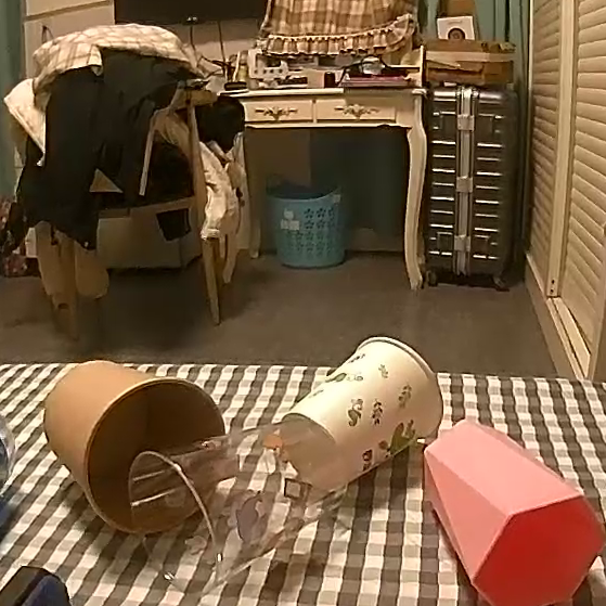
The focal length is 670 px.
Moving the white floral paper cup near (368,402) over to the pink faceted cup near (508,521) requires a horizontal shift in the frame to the right.
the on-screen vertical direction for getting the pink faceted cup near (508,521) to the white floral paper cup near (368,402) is up
